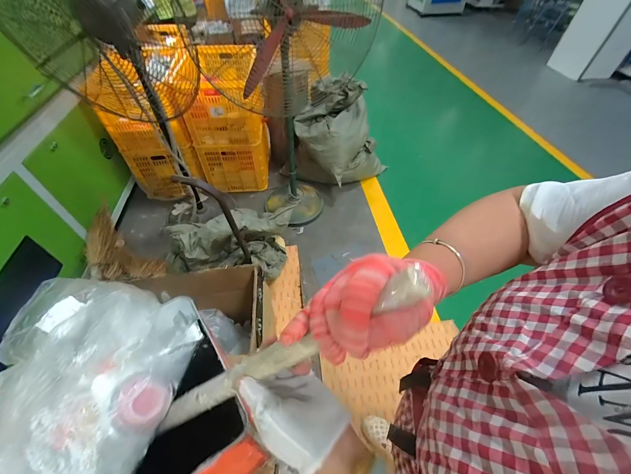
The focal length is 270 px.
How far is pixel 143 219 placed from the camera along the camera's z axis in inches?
71.87

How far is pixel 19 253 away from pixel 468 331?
1.54 m

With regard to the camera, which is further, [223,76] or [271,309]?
[223,76]

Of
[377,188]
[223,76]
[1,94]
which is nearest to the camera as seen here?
[1,94]

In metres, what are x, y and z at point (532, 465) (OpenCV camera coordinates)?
(0.136, 0.143, 0.170)

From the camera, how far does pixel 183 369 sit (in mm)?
368

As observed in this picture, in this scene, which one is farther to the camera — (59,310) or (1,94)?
(1,94)

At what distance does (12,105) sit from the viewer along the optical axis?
107.1 cm

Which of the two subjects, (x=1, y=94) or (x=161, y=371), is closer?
(x=161, y=371)

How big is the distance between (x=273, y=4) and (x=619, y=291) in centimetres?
119.3

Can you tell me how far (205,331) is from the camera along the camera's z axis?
1.390 feet

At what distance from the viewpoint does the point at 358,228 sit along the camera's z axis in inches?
67.94

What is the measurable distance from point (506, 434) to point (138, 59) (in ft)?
4.59

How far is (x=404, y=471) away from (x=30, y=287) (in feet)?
4.80

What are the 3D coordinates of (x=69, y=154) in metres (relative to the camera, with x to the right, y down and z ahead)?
(-1.235, -0.415, 1.366)

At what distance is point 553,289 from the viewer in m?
0.25

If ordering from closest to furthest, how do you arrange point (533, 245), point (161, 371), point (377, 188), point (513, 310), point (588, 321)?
point (588, 321)
point (513, 310)
point (533, 245)
point (161, 371)
point (377, 188)

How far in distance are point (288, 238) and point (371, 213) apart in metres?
0.59

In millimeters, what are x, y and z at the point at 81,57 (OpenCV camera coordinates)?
(-866, -663, 1004)

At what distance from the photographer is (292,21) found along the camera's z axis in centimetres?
102.5

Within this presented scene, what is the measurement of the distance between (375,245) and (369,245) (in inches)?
1.72

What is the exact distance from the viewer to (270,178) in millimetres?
2065

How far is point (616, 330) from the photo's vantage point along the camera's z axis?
7.29 inches
